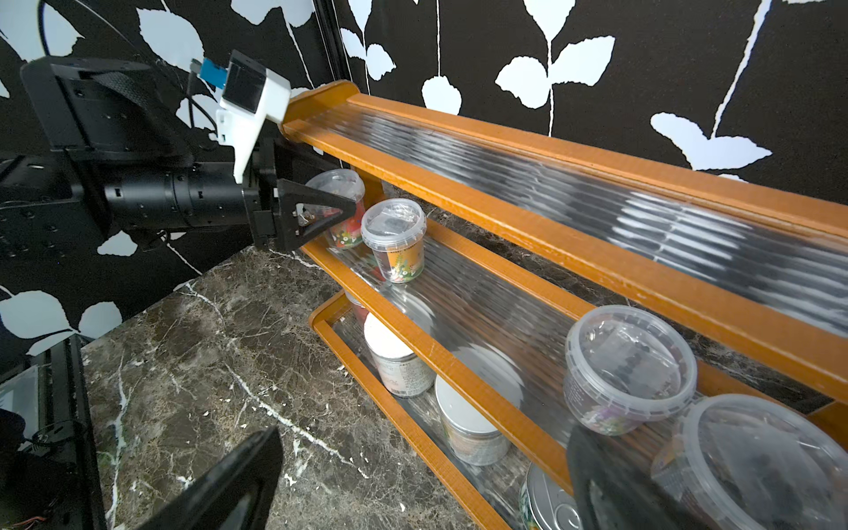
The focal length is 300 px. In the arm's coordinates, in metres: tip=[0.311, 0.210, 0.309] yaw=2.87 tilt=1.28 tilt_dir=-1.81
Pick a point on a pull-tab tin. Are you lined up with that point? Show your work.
Pull-tab tin: at (547, 505)
Going straight down, the gripper lands: below the image
Error right in the image ≈ 0.084 m
Error up in the image ≈ 0.024 m
Image right, in the arm's axes = (cos(yaw), sin(yaw)) = (cos(2.87), sin(2.87)) = (-0.963, 0.268)
Image up, in the arm's axes = (-sin(yaw), cos(yaw)) = (-0.268, -0.963)
Move = error right × image right + error up × image up = 0.084 × (-0.963, 0.268) + 0.024 × (-0.268, -0.963) = (-0.087, -0.001) m
Target = tip + move = (0.311, 0.210) + (-0.087, -0.001) = (0.224, 0.209) m
Length of the move = √((-0.087)² + (-0.001)²) = 0.087 m
Lined up (within 0.02 m)? 0.087 ≥ 0.02, so no
